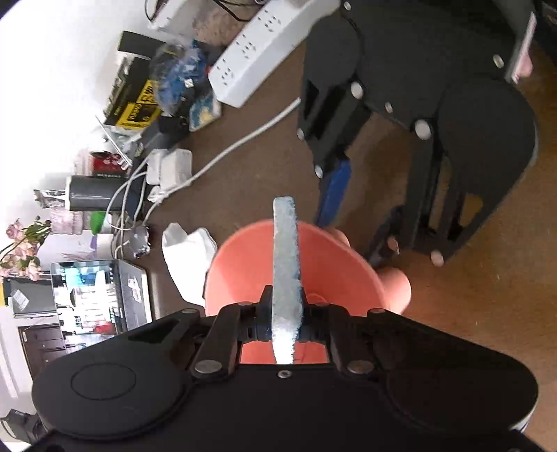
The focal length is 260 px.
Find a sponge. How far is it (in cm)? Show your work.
Pixel: (285, 250)
Edge pixels: (272, 280), (300, 280)
Apparent size = 300 - 272 = 28 px
True size ≈ 1.1 cm
Distance = focal length * true size / apparent size = 260 * 1.1 / 28 = 10.2 cm
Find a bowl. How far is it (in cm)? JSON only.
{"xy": [244, 271], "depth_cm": 17.7}
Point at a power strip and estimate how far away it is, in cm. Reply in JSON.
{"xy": [258, 52], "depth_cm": 22.4}
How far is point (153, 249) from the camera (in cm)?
45.9
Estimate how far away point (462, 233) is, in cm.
8.8
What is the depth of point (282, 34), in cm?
20.8
